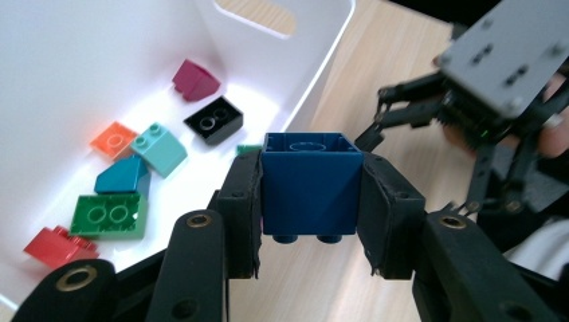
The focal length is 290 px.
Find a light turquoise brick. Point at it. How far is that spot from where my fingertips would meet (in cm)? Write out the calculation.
Where the fingertips would meet: at (309, 180), depth ~ 11.4 cm
Light turquoise brick: at (160, 145), depth ~ 25.3 cm
Forward = object depth - fingertip depth = 25.3 - 11.4 = 13.9 cm
Right of the fingertips ~ -11.8 cm
Down from the fingertips ~ -2.1 cm
Straight-line distance = sqrt(forward**2 + right**2 + down**2) = sqrt(13.9**2 + (-11.8)**2 + (-2.1)**2) = 18.4 cm
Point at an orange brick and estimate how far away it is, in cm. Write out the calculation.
Pixel: (114, 138)
Edge pixels: (107, 155), (124, 127)
Span in pixels = sqrt((124 - 107)**2 + (155 - 127)**2) = 33 px
Real span ~ 2.9 cm
Distance from the camera = focal length * real span / span in pixels = 290 * 2.9 / 33 = 25.5 cm
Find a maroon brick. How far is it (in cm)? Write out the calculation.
Pixel: (196, 79)
Edge pixels: (177, 69), (209, 96)
Span in pixels = sqrt((209 - 177)**2 + (96 - 69)**2) = 42 px
Real span ~ 4.1 cm
Distance from the camera = focal length * real span / span in pixels = 290 * 4.1 / 42 = 28.3 cm
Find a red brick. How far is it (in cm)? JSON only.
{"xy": [57, 244], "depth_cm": 20.2}
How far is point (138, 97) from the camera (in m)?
0.292
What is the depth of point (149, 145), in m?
0.249
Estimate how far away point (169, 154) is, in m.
0.260
